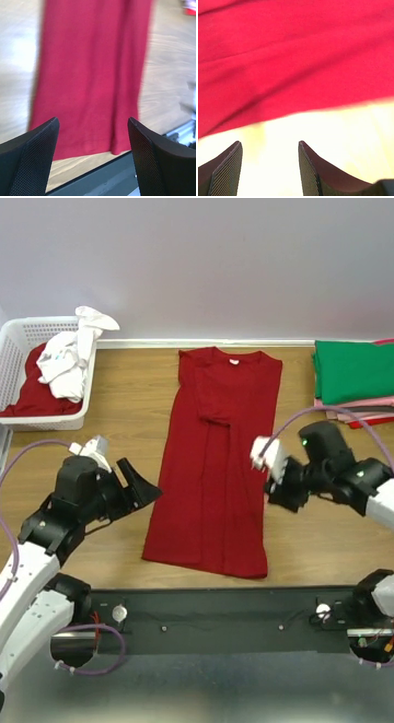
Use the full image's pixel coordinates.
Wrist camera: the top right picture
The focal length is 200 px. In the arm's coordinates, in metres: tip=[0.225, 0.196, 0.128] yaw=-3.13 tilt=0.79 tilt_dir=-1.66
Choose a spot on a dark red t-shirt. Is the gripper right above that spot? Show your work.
Dark red t-shirt: pixel (265, 61)
Spot straight below the gripper: (263, 126)
Offset right in the image ≈ 0.004 m
Offset up in the image ≈ 0.083 m
Image right, in the arm's axes = (cos(yaw), sin(yaw)) = (cos(-3.13), sin(-3.13)) = (-1.000, -0.012)
Image up, in the arm's axes = (-sin(yaw), cos(yaw)) = (0.012, -1.000)
Move = offset right × image right + offset up × image up = 0.004 × (-1.000, -0.012) + 0.083 × (0.012, -1.000) = (-0.003, -0.083) m
Goal = tip + move = (0.225, 0.196) + (-0.003, -0.083) = (0.222, 0.113) m
Distance to move = √((-0.003)² + (-0.083)²) = 0.083 m
Lined up (within 0.02 m)? 0.083 ≥ 0.02, so no
